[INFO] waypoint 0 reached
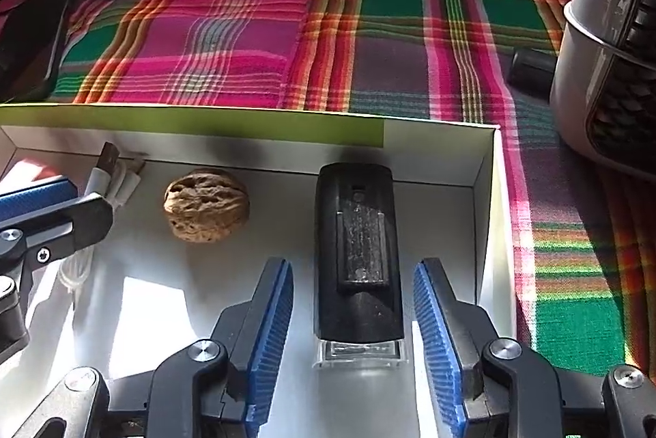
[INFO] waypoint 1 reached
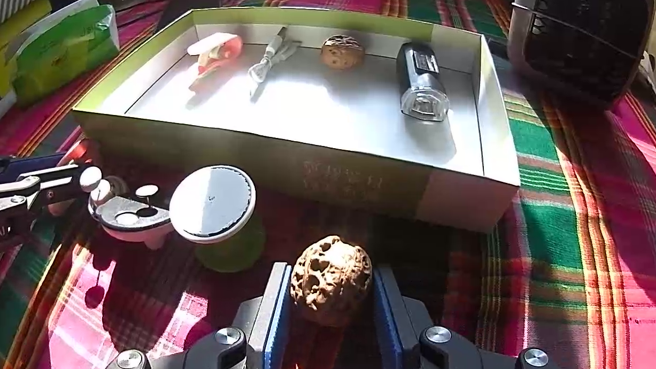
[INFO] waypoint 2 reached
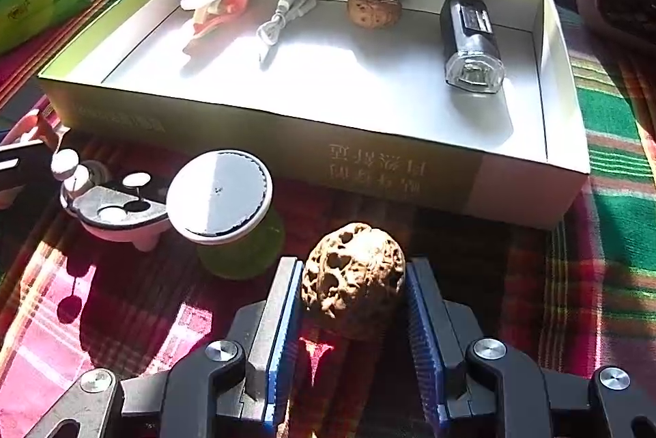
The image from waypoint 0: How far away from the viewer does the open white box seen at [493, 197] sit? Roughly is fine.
0.12 m from the camera.
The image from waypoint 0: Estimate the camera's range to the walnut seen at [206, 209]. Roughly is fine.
Roughly 0.13 m from the viewpoint.
